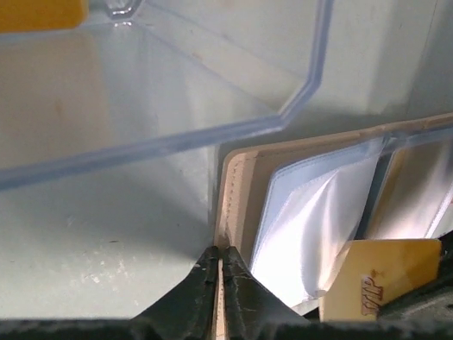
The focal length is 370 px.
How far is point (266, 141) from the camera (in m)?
0.131
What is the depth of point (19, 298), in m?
0.118
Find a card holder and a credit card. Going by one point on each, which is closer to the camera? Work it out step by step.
Card holder: at (238, 185), depth ≈ 13.4 cm
Credit card: at (384, 268), depth ≈ 17.5 cm
Depths: 13.4 < 17.5
Answer: card holder
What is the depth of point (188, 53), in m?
0.100
